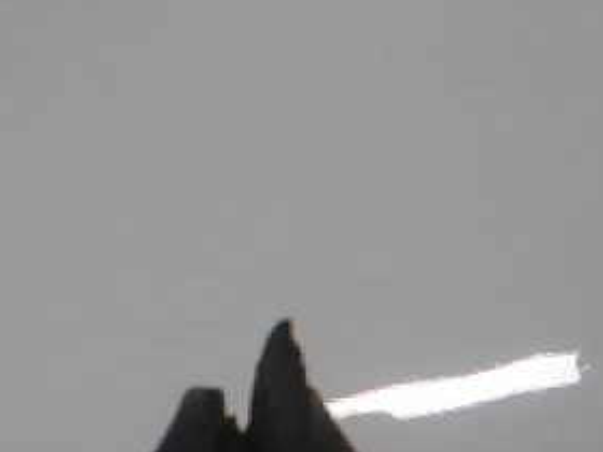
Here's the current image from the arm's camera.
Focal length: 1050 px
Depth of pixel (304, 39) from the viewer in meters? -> About 0.439 meters.
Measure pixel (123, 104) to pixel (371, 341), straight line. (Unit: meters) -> About 0.137 meters apart.
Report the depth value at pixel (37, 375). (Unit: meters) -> Approximately 0.397 meters.
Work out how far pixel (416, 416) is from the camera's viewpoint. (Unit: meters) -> It's 0.409 meters away.
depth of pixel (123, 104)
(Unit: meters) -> I'd estimate 0.425 meters.
